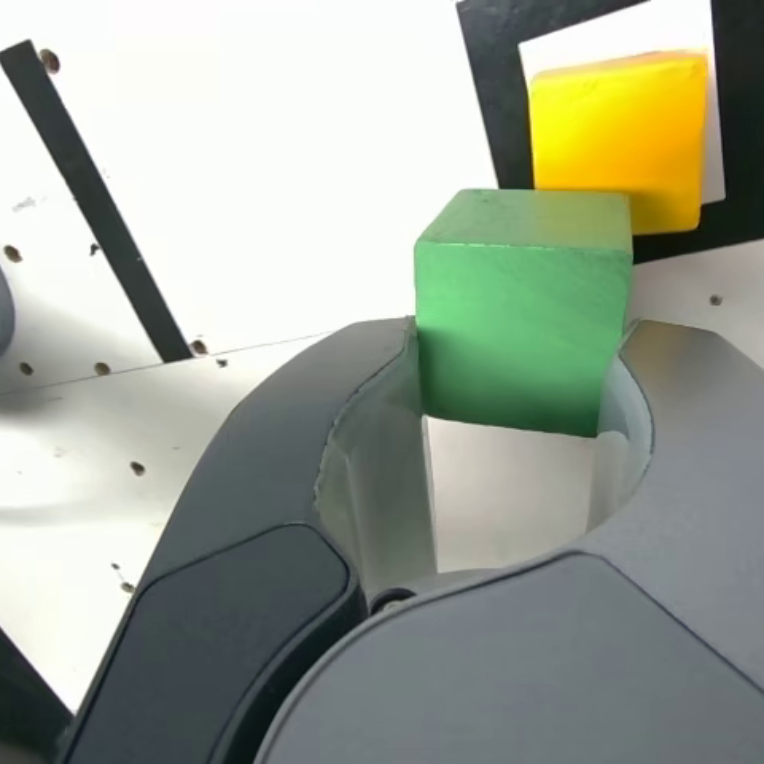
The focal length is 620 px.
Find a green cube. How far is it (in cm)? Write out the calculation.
Pixel: (519, 309)
Opposite edges: (416, 309), (624, 315)
Apparent size = sqrt((624 - 416)^2 + (315 - 309)^2) = 208 px
True size ≈ 3.6 cm
Distance from the camera = focal length * true size / apparent size = 620 * 3.6 / 208 = 10.7 cm
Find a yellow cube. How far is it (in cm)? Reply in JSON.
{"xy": [621, 136], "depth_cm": 14.7}
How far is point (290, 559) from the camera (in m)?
0.071
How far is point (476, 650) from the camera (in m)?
0.056
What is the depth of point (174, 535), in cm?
7.6
